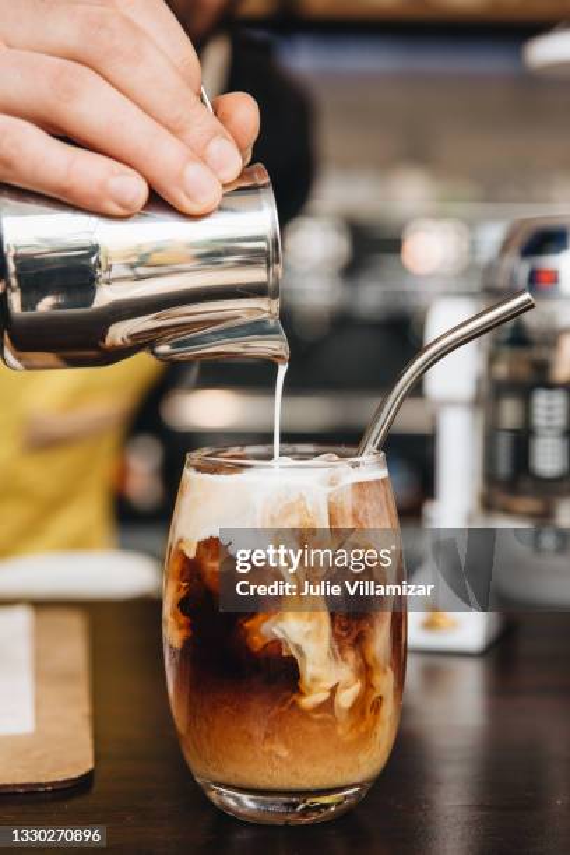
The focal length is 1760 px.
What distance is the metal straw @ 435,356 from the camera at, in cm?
roughly 57.0 cm

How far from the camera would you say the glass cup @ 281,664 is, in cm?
roughly 54.5 cm

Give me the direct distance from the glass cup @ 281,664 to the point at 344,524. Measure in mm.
roughly 48 mm

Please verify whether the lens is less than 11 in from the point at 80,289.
no

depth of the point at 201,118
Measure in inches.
roughly 23.0 in

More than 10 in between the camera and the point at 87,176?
yes

